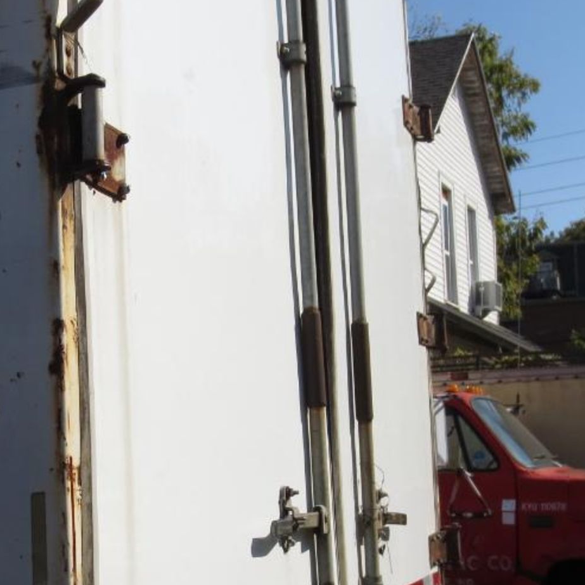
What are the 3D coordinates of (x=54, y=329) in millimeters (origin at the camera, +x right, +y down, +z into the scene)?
(-412, 63, 2258)

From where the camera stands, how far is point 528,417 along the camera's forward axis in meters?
17.6

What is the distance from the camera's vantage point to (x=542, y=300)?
46953 millimetres

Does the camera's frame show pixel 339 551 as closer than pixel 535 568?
Yes

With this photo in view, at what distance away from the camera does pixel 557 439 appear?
17.6 m

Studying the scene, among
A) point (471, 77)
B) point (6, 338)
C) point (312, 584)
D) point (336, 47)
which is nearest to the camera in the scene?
point (6, 338)

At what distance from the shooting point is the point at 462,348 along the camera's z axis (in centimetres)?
2187

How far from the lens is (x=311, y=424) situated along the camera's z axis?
11.9 ft

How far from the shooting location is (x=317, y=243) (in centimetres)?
387

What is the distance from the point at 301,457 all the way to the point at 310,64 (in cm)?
119

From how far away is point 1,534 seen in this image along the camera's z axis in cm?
223

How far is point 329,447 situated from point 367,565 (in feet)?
1.77

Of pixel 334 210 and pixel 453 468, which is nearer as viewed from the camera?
pixel 334 210

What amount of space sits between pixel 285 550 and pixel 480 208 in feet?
80.8

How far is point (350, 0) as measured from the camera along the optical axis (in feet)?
14.9

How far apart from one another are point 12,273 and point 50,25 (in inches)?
17.8

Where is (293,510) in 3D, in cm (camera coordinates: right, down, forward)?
(0, 56, 339)

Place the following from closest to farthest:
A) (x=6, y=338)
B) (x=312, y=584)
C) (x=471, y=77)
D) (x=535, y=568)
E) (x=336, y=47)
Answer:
(x=6, y=338) → (x=312, y=584) → (x=336, y=47) → (x=535, y=568) → (x=471, y=77)

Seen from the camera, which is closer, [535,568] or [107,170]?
[107,170]

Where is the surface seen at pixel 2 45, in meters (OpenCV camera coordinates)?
(-0.53, -0.45, 2.39)

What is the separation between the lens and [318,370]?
367 centimetres

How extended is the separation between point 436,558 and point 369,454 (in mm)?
1069

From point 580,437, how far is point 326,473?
14.3 meters
